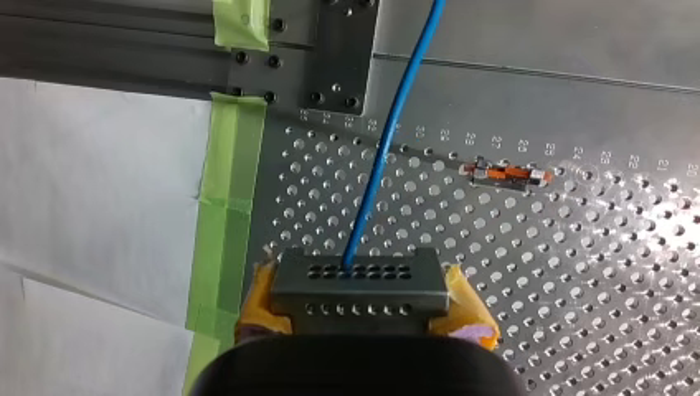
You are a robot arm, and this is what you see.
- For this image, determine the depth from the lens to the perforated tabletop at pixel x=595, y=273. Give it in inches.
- 15.1in
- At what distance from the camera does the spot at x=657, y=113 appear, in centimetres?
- 36.6cm
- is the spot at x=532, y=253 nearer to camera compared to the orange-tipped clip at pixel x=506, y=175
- no
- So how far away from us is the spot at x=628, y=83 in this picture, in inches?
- 14.5in
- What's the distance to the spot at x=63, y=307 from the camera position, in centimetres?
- 49.2cm
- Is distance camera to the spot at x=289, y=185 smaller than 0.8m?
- yes
